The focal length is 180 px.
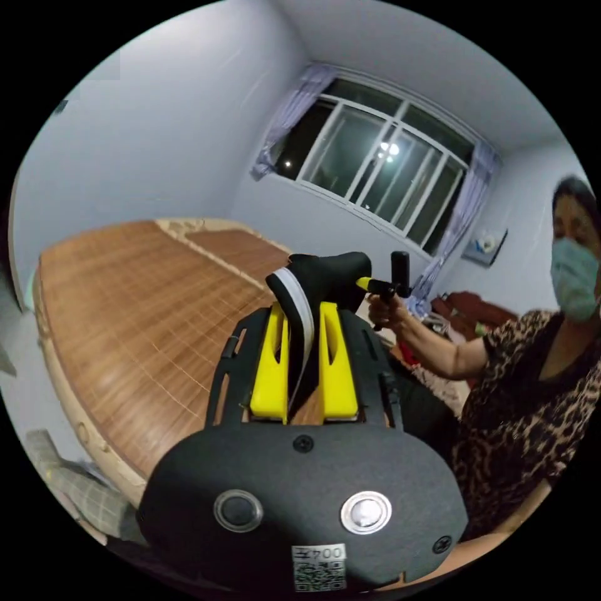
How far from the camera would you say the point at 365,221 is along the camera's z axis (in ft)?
7.19

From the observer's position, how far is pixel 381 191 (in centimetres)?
205.5

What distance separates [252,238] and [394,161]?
7.568 ft

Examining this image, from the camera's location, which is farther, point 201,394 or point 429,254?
point 429,254

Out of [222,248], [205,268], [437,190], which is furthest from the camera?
[437,190]

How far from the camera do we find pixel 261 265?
1113 mm

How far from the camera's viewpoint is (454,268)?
1900 mm

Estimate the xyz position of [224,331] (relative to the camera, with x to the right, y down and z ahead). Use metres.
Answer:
(-0.264, 0.084, 0.562)

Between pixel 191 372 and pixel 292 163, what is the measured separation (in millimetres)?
2980

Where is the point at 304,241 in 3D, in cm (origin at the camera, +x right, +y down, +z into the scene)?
(3.6, -94.4, 247.2)

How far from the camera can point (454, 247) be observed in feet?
6.01

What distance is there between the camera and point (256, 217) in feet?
8.22

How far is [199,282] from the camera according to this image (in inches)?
27.26

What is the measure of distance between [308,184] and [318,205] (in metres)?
0.36

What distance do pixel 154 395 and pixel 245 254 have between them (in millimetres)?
1021

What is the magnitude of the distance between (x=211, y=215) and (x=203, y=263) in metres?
2.04

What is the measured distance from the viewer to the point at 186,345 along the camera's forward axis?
17.48 inches

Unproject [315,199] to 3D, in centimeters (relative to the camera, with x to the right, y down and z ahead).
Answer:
(18.6, -152.0, 223.2)

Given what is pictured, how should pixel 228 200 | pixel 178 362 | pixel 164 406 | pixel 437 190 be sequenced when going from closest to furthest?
pixel 164 406
pixel 178 362
pixel 437 190
pixel 228 200

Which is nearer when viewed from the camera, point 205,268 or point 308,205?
point 205,268

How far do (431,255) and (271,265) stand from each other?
2.39 m

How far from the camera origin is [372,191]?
6.828 ft
